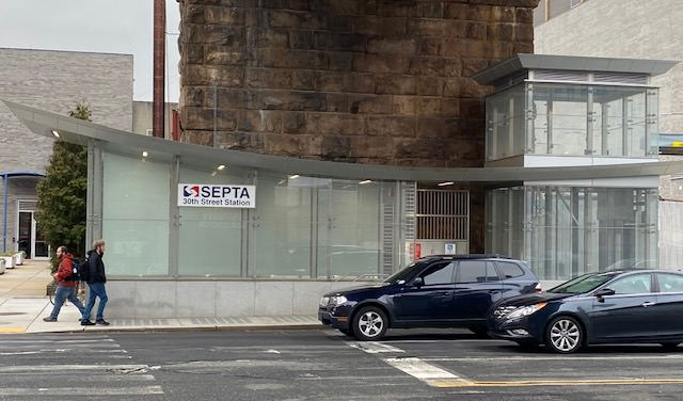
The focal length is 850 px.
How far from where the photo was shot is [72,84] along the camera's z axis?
52.8 meters

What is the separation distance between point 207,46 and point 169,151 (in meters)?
4.36

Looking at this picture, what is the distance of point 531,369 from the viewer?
11461mm

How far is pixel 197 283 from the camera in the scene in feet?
63.0

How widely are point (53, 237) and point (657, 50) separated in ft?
100

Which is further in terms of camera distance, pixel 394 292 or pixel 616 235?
pixel 616 235

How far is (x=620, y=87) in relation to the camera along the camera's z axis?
21.2 metres

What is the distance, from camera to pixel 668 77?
4272 cm

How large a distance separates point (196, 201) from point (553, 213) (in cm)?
857

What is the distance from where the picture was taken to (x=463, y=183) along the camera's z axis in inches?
884

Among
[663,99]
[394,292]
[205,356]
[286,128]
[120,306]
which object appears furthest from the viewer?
[663,99]

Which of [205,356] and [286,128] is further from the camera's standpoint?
[286,128]

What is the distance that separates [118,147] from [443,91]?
9.17m

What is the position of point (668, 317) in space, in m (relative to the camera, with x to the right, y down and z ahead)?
(5.14, 1.84, 13.41)

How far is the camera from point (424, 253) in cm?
2225

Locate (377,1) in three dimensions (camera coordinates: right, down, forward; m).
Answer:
(0.97, -5.40, 23.14)

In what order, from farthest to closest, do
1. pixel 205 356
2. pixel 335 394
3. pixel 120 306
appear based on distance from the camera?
pixel 120 306 → pixel 205 356 → pixel 335 394

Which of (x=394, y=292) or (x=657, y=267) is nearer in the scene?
(x=394, y=292)

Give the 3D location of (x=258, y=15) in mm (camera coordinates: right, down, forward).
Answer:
(-2156, -4827, 22234)

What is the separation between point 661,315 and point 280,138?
11.6 m

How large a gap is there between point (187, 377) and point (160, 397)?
137 cm

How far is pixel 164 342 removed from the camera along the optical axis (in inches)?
571

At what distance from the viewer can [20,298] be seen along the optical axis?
24.7 metres
